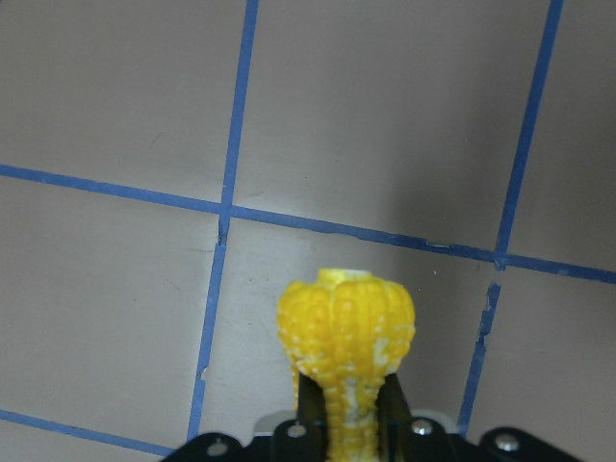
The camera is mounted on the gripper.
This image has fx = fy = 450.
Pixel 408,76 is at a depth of 36.5cm.
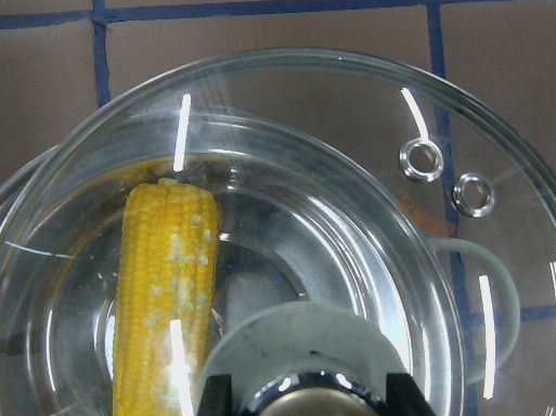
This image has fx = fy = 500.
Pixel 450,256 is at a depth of 36.5cm.
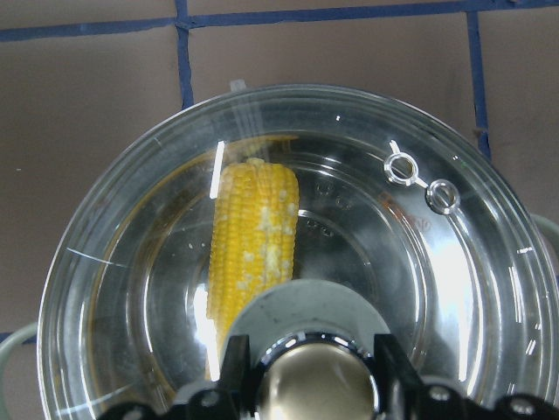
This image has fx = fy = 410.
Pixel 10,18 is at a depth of 32.0cm.
